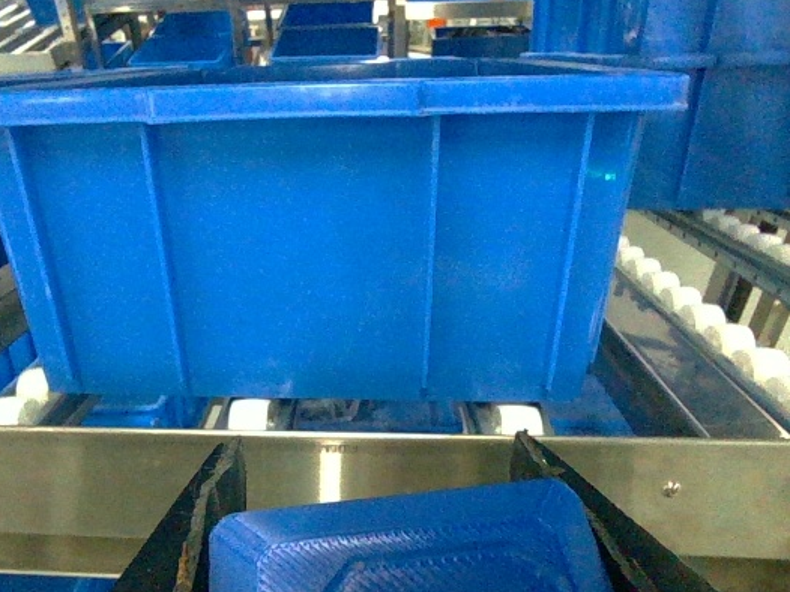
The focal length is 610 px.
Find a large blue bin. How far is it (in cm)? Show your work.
Position in the image: (221, 232)
Endpoints: (2, 229), (618, 229)
Apparent size = 618 - 2 = 616 px
Real size ≈ 30.8 cm
Depth = focal length * real size / apparent size = 610 * 30.8 / 616 = 30.5 cm
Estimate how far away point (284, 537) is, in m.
0.065
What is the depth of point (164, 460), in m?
0.282
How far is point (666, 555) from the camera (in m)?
0.069
